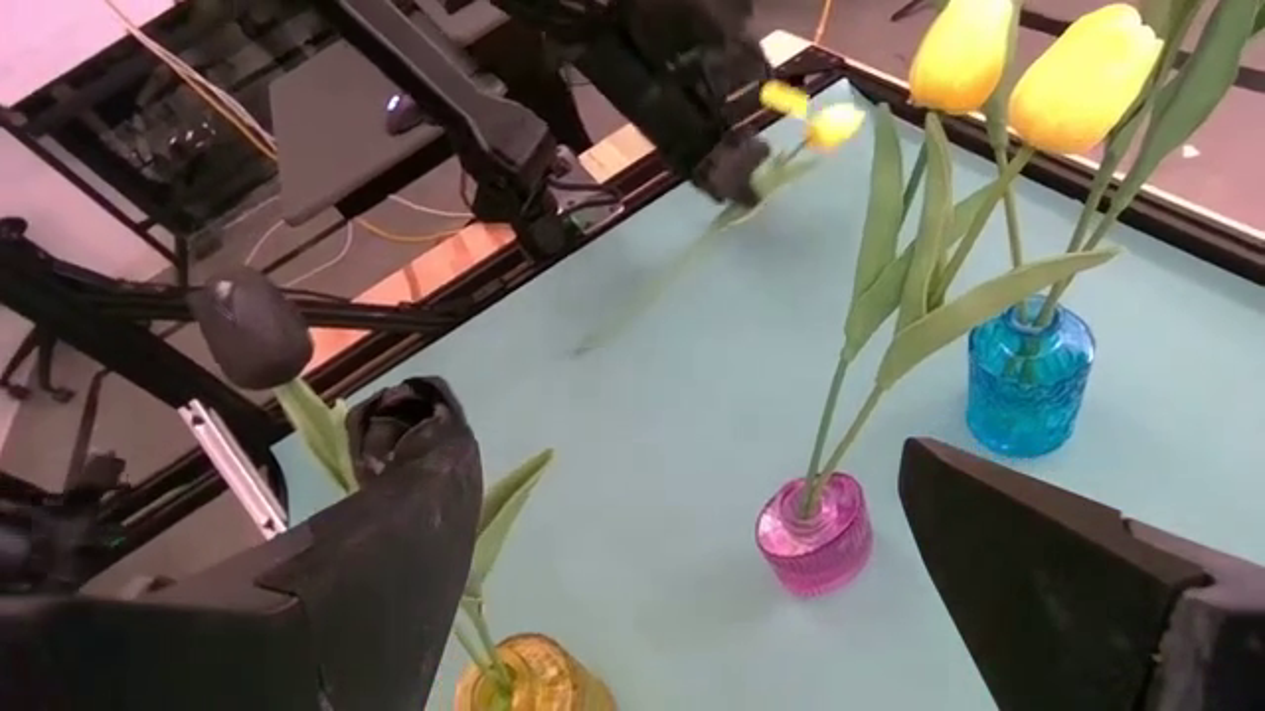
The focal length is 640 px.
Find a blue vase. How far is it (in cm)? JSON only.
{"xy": [1030, 362], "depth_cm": 35.6}
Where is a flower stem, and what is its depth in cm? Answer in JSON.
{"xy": [819, 476], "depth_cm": 35.1}
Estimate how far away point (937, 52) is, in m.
0.257
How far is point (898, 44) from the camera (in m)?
2.189
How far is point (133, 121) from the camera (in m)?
2.788
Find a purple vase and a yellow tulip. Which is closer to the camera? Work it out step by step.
Purple vase: at (815, 546), depth ~ 35.4 cm
Yellow tulip: at (1082, 81), depth ~ 20.9 cm
Comparison: 20.9 < 35.4
Closer to the camera: yellow tulip
